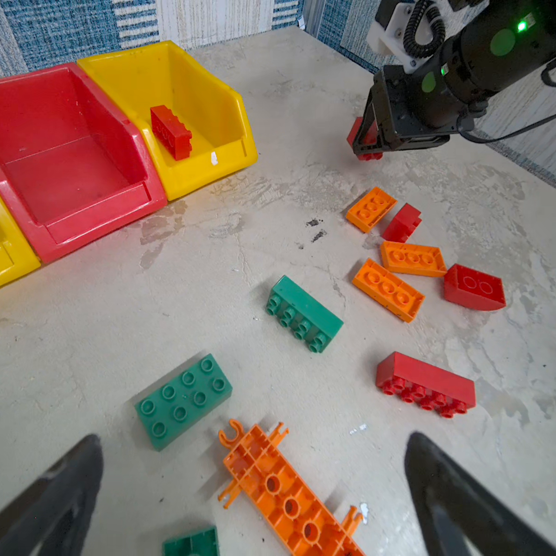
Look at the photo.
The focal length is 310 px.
1. What depth would a depth sensor at the camera report for the orange brick at (x=379, y=284)? Report lengths in centimeters. A rough figure will do.
31 centimeters
2. How wide is the green brick at (x=182, y=402), so I know how far to open the claw? Report lengths in centimeters. A rough figure will do.
3 centimeters
3. The orange plate at (x=407, y=259) is how far from the orange brick at (x=379, y=284)? Report lengths in centimeters. A rough figure will do.
5 centimeters
